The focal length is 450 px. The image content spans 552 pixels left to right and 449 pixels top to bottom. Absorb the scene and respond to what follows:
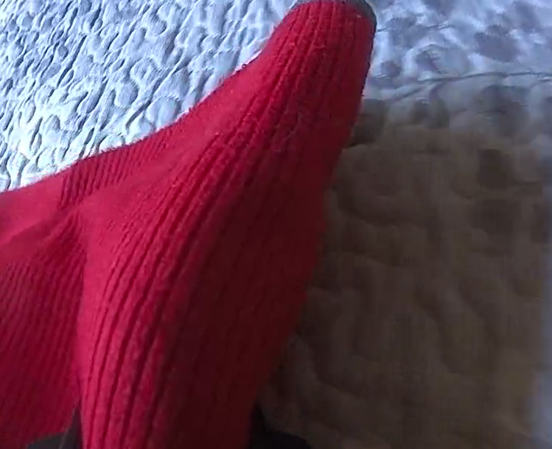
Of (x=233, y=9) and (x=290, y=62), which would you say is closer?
(x=290, y=62)

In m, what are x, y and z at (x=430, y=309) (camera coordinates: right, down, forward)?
(0.058, 0.029, 0.159)

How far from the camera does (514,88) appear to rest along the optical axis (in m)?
0.18

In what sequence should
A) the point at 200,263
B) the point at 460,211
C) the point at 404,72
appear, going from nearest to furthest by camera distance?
the point at 200,263
the point at 460,211
the point at 404,72

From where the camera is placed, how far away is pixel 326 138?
0.379 ft

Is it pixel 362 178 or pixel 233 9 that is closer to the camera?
pixel 362 178

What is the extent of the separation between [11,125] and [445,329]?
35.0 centimetres

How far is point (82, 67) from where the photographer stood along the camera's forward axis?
12.56 inches

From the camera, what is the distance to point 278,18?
0.26 meters

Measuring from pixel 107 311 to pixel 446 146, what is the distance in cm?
15.4

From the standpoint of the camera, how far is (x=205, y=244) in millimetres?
91

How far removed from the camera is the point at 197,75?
10.51 inches

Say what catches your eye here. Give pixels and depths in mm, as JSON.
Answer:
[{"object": "quilted bedspread", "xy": [497, 29], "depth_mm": 196}]

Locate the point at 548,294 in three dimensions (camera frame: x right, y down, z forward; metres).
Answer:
(0.101, 0.020, 0.142)

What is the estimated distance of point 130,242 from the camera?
3.68 inches

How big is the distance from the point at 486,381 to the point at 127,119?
245 millimetres

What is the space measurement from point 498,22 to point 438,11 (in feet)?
0.11

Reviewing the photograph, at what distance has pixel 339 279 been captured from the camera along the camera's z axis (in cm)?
17.6
